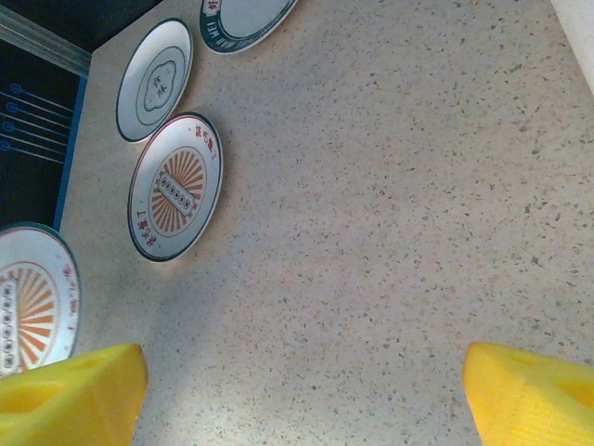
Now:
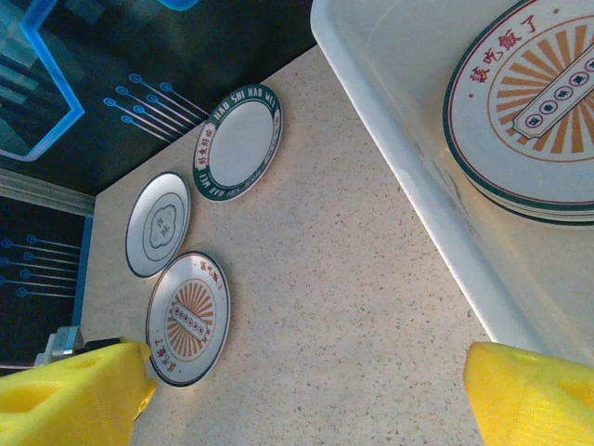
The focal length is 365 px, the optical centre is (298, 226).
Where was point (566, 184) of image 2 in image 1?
out of view
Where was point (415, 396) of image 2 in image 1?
[430, 302]
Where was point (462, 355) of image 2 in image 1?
[506, 260]
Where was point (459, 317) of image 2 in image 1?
[513, 212]
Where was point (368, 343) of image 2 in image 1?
[383, 234]
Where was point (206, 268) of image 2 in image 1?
[201, 133]
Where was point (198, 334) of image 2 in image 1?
[183, 208]
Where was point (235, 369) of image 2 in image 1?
[219, 250]
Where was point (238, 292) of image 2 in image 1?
[234, 164]
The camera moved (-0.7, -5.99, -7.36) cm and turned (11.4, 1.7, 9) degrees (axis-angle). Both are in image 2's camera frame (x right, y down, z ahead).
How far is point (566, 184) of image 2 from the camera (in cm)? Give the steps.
Same point in image 1: out of view, so can't triangulate
Depth ≈ 24.2 cm
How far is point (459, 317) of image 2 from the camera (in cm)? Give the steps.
Same point in image 1: (513, 212)
Lens distortion: small
With the camera's turn undone = (513, 212) rotated by (-11.4, -1.7, -9) degrees = (500, 252)
Shift in y = 252 − 317 = -65 px
Pixels from centre = 252 − 226 = 26 px
Depth = (focal length × move down − pixels from centre × move ahead) / shift = (365 × (-5.99) − 26 × (-7.36)) / (-65) = (-2186.35 − (-191.36)) / (-65) = -1994.99 / (-65) = 30.7 cm
